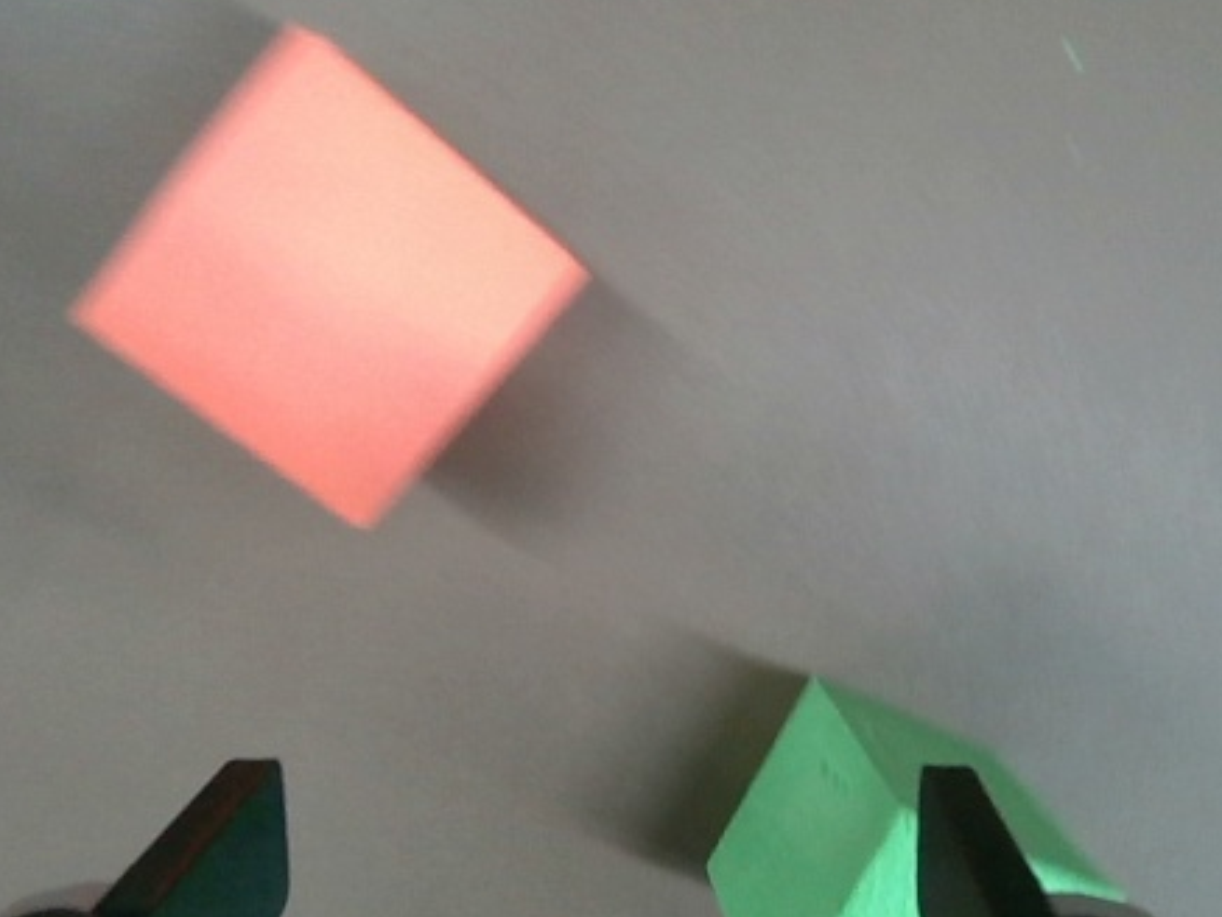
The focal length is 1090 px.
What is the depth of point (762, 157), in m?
0.25
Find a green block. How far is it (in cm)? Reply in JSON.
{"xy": [812, 865], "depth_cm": 23.5}
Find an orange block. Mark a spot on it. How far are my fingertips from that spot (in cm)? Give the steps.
Where the fingertips would meet: pixel (600, 826), depth ≈ 16.4 cm
Orange block: pixel (320, 280), depth ≈ 18.0 cm
Forward = object depth - fingertip depth = 18.0 - 16.4 = 1.6 cm
Right of the fingertips ≈ -4.8 cm
Down from the fingertips ≈ -8.5 cm
Straight-line distance = sqrt(forward^2 + right^2 + down^2) = sqrt(1.6^2 + (-4.8)^2 + (-8.5)^2) = 9.9 cm
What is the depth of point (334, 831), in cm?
26.4
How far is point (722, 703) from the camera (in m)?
0.27
